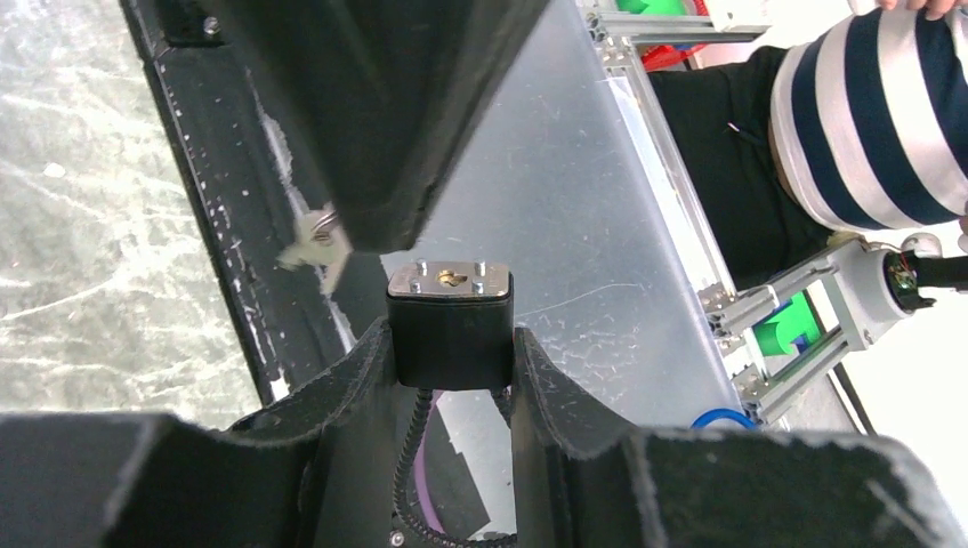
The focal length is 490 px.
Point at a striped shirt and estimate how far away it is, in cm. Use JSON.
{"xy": [869, 109], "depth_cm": 71.8}
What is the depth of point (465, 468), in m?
0.424
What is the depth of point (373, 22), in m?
0.080
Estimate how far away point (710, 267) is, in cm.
66.4
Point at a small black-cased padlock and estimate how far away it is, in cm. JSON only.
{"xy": [449, 297], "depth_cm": 12.1}
